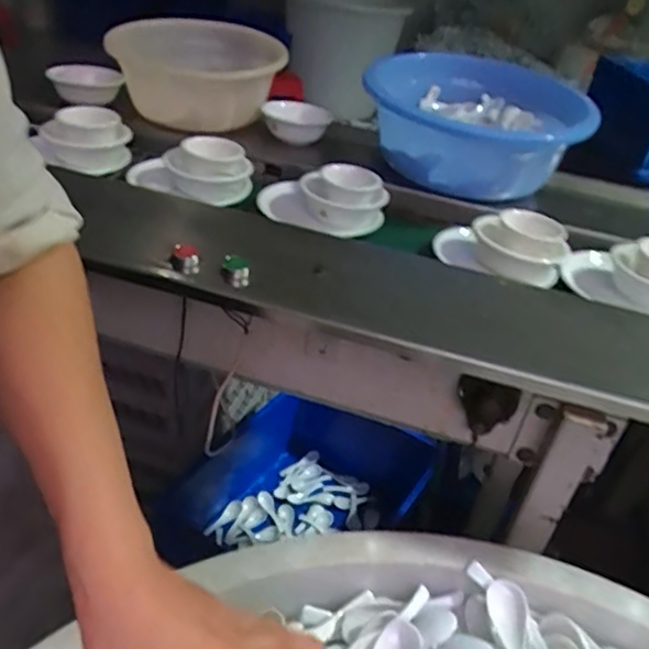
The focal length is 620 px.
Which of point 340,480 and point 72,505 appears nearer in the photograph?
point 72,505

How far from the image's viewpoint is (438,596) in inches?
22.72

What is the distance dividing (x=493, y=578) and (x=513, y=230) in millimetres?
390

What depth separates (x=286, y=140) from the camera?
98.5 centimetres

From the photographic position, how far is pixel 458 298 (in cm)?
65.0

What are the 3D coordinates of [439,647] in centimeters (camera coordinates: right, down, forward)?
(10.0, 28.1, 53.8)

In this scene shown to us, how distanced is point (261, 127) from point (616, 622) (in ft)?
2.774

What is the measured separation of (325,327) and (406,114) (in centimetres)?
46.3

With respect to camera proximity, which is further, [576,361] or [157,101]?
[157,101]

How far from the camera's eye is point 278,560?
553 millimetres

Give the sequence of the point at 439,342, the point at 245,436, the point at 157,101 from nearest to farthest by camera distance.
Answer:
the point at 439,342, the point at 157,101, the point at 245,436

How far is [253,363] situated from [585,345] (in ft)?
1.404

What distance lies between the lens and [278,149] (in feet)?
3.331

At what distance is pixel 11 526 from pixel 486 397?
104.6 cm

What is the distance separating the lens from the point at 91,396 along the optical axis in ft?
1.175

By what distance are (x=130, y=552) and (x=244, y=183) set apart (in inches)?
23.53

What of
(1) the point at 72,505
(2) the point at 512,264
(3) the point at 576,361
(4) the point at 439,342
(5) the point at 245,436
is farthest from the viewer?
(5) the point at 245,436

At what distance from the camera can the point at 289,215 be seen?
32.06 inches

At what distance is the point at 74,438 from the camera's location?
0.341 meters

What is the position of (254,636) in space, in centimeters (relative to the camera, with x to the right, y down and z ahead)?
(-4.1, 18.4, 36.6)

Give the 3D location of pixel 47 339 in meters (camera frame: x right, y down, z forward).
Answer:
(-0.155, 0.008, 0.346)

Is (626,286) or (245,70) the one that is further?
(245,70)

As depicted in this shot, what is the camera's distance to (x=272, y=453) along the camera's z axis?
1602mm
